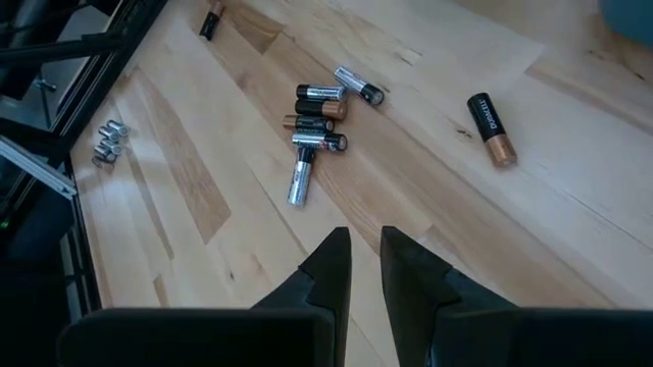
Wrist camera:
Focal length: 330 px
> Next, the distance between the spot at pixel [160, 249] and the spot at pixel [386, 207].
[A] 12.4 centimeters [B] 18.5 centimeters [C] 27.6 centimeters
C
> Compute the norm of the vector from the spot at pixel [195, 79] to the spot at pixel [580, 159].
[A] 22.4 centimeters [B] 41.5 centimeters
B
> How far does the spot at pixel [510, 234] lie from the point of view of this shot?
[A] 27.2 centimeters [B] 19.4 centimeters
B
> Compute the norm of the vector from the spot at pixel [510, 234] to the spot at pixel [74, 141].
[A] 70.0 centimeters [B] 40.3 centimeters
A
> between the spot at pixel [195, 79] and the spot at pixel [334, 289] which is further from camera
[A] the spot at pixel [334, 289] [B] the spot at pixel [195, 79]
B
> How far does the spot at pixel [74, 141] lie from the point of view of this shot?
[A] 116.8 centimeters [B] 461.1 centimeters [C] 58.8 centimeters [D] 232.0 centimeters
C
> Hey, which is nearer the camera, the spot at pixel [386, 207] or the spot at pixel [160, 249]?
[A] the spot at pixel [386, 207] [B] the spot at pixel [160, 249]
A
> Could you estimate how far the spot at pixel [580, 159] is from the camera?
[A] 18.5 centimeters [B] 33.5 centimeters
A
